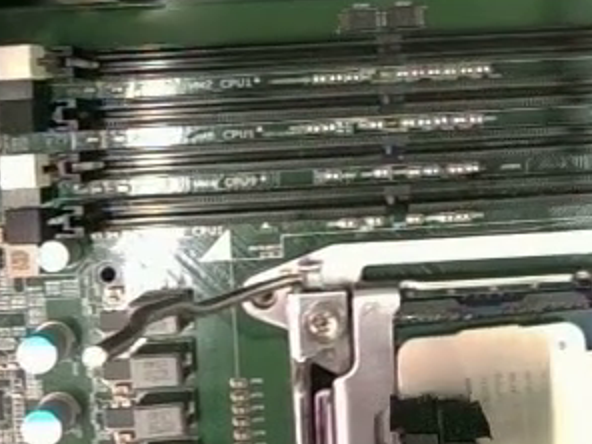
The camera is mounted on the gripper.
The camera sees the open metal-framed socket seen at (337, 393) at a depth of 168 millimeters.
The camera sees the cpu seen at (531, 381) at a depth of 163 millimeters.
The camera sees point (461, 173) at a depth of 164 millimeters.
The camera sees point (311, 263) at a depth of 169 millimeters.
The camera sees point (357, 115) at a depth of 164 millimeters.
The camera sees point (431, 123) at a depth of 163 millimeters.
